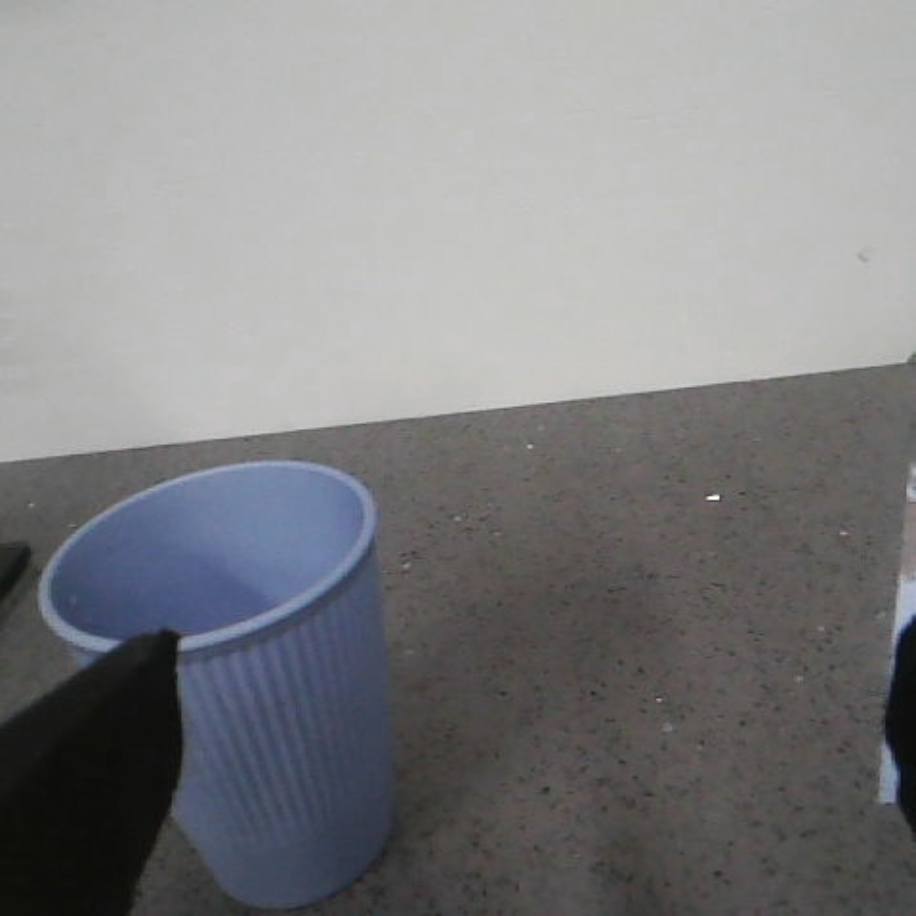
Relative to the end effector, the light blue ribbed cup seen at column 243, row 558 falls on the left.
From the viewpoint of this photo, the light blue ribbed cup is 28.5 cm away.
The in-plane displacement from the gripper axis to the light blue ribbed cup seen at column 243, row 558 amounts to 8.9 cm left and 6.3 cm down.
